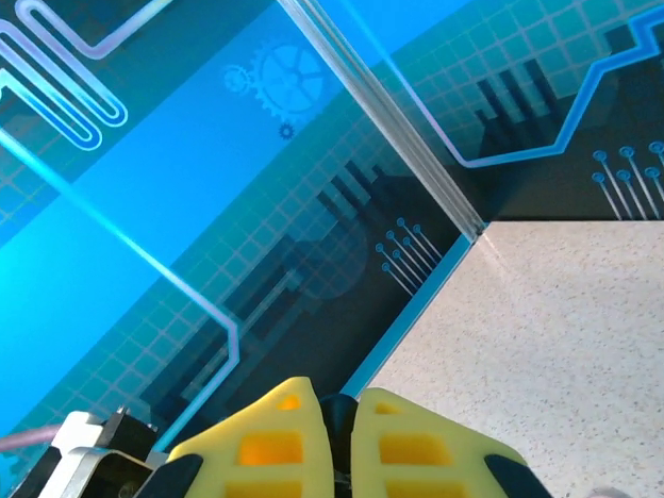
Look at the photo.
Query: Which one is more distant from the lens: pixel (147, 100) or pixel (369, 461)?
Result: pixel (147, 100)
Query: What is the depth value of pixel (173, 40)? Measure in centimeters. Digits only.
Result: 67.8
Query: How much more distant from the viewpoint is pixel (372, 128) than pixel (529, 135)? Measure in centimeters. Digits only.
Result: 18.6
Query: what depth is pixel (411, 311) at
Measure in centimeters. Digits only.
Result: 86.6
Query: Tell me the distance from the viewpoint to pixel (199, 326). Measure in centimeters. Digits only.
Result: 72.5
